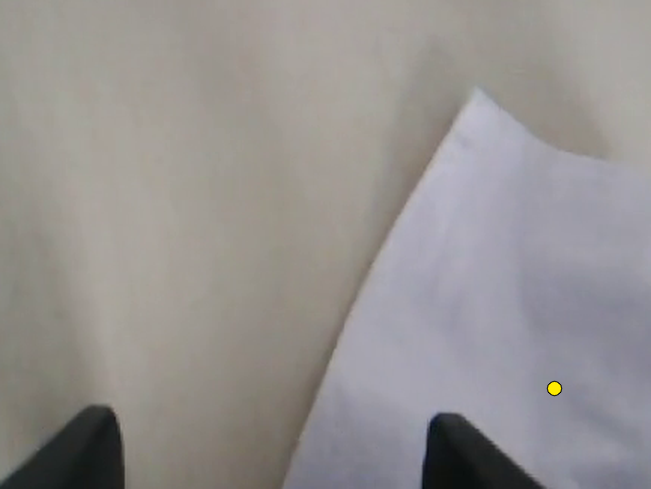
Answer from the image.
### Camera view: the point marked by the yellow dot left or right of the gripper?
right

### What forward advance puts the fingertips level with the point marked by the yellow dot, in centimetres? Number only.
4.3

